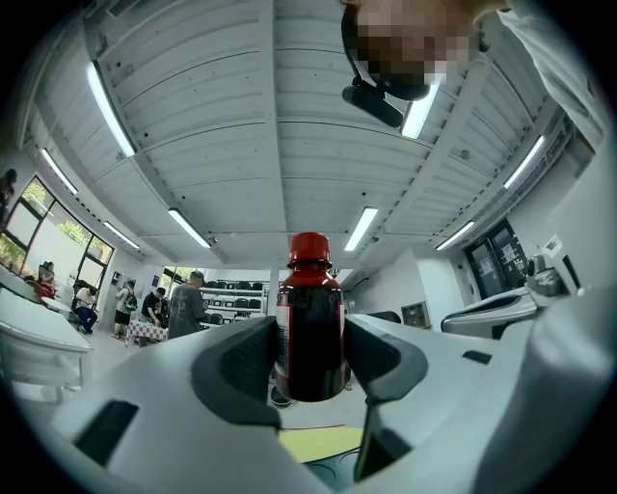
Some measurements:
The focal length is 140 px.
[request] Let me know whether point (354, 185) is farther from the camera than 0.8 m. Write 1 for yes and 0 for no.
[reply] 1
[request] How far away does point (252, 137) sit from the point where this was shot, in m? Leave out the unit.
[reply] 1.297
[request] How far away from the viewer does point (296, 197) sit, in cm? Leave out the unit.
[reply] 208.7
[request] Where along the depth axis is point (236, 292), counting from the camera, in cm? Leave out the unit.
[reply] 302.8
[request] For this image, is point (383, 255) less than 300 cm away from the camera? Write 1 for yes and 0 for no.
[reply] 0
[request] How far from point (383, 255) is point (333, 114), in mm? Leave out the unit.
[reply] 3552
